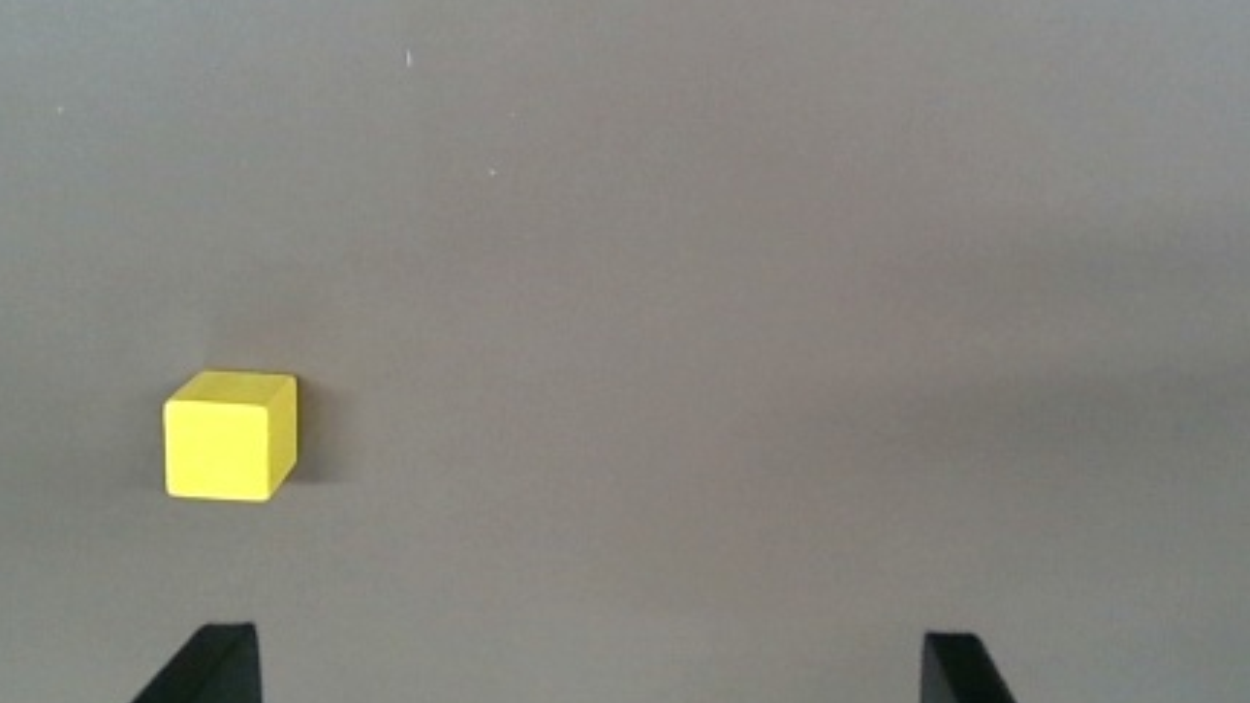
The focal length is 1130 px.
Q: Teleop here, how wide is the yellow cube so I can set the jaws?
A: 0.059 m
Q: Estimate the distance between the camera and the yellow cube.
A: 0.530 m
